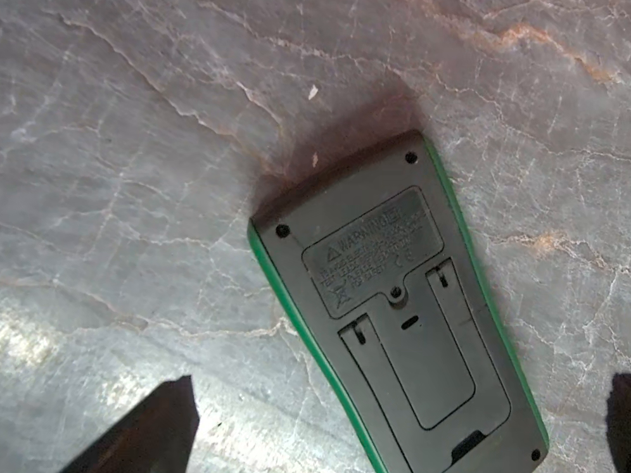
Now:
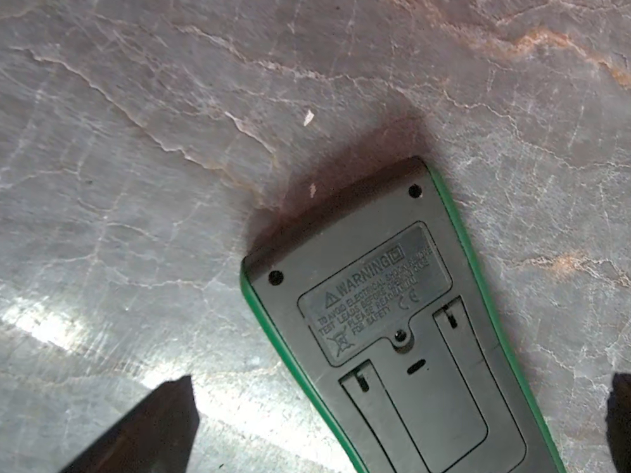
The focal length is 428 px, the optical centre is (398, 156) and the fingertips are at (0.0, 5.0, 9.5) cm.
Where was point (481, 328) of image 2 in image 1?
[470, 290]
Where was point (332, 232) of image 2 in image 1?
[335, 191]
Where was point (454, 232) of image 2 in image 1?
[446, 197]
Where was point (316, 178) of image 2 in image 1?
[318, 148]
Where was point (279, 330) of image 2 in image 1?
[283, 281]
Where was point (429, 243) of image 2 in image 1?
[423, 206]
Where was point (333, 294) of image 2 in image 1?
[335, 249]
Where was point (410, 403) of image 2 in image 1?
[403, 357]
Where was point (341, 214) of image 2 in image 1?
[343, 175]
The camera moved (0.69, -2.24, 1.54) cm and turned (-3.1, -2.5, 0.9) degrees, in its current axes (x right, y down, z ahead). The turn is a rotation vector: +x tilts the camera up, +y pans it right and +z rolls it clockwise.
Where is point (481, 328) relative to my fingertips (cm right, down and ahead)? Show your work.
In image 1: (470, 290)
Lens distortion: small
Corrected for the turn = (470, 290) rotated by (3.1, 2.5, -0.9) degrees = (490, 265)
Shift in y = 265 - 328 = -63 px
Pixels from centre = 265 - 156 = 109 px
Depth = (focal length * move down - pixels from centre * move ahead) / shift = (428 * (-2.24) - 109 * 1.54) / (-63) = (-958.72 - 167.86) / (-63) = -1126.58 / (-63) = 17.9 cm
Right of the camera ~ 3.5 cm
Down from the camera ~ 6.8 cm
From the fingertips = (right, down, depth) - fingertips = (3.5, 6.8, 17.9) - (0.0, 5.0, 9.5) = (3.5, 1.8, 8.4) cm
Between the fingers? no
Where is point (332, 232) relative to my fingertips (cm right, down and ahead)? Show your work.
In image 1: (335, 191)
Lens distortion: small
Corrected for the turn = (335, 191) rotated by (3.1, 2.5, -0.9) degrees = (355, 168)
Shift in y = 168 - 232 = -64 px
Pixels from centre = 168 - 156 = 12 px
Depth = (focal length * move down - pixels from centre * move ahead) / shift = (428 * (-2.24) - 12 * 1.54) / (-64) = (-958.72 - 18.48) / (-64) = -977.2 / (-64) = 15.3 cm
Right of the camera = (x - centre x) * depth / focal length = (332 - 398) * 15.3 / 428 = -2.4 cm
Down from the camera = (y - centre y) * depth / focal length = (232 - 156) * 15.3 / 428 = 2.7 cm
From the fingertips = (right, down, depth) - fingertips = (-2.4, 2.7, 15.3) - (0.0, 5.0, 9.5) = (-2.4, -2.3, 5.8) cm
Between the fingers? no
